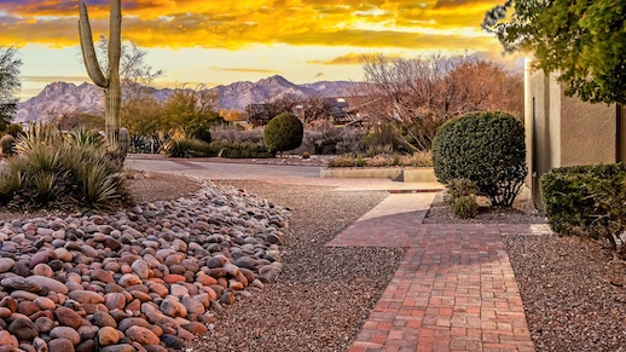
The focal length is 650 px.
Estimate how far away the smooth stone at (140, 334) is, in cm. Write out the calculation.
Endpoints: (127, 329), (159, 342)
Actual size ≈ 26.5 cm
Size in the image = sqrt((159 - 127)^2 + (342 - 329)^2) = 35 px
Depth = focal length * actual size / size in the image = 650 * 26.5 / 35 = 492.1 cm
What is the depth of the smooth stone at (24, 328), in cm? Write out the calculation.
Endpoints: (7, 329), (37, 329)
Actual size ≈ 20.7 cm
Size in the image = 37 - 7 = 30 px
Depth = focal length * actual size / size in the image = 650 * 20.7 / 30 = 448.5 cm
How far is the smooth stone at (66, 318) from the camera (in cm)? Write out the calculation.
Endpoints: (54, 313), (82, 321)
Actual size ≈ 22.0 cm
Size in the image = sqrt((82 - 54)^2 + (321 - 313)^2) = 29 px
Depth = focal length * actual size / size in the image = 650 * 22.0 / 29 = 493.1 cm
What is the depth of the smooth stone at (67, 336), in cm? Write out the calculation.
Endpoints: (51, 329), (80, 340)
Actual size ≈ 22.1 cm
Size in the image = sqrt((80 - 51)^2 + (340 - 329)^2) = 31 px
Depth = focal length * actual size / size in the image = 650 * 22.1 / 31 = 463.4 cm
